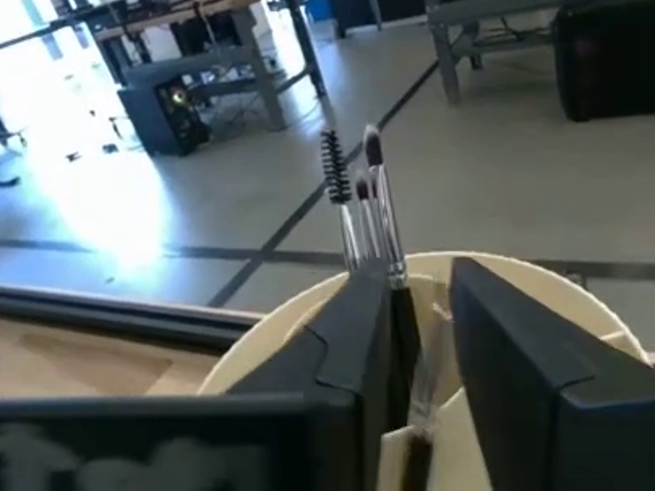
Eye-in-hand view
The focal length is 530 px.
**Question:** Measure how far the dark-handled brush located at (404, 318) is from the gripper's fingertips.
Options: 2.9 inches | 0.8 inches | 1.5 inches
**Answer:** 1.5 inches

